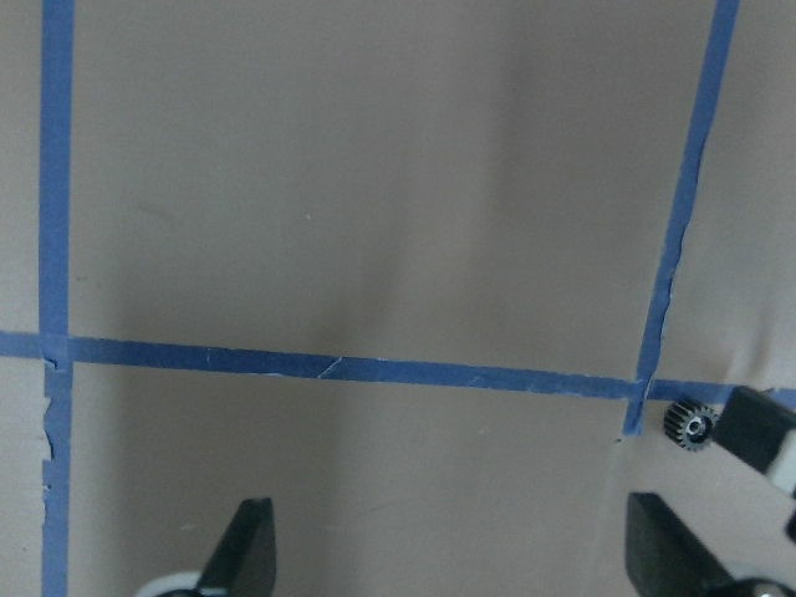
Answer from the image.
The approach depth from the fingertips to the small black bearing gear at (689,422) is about 98 mm.
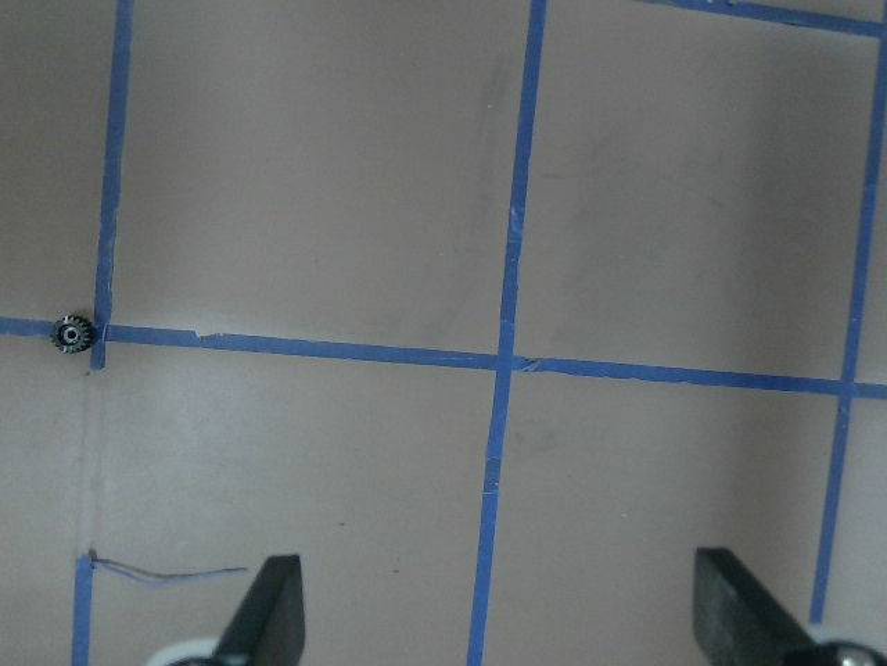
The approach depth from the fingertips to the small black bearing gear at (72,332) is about 225 mm.
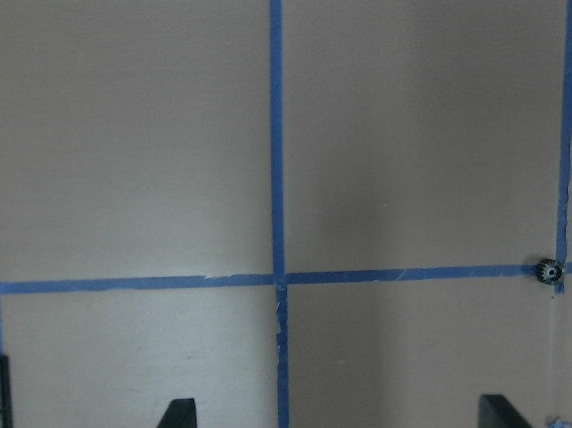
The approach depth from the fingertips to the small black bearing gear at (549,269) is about 238 mm.
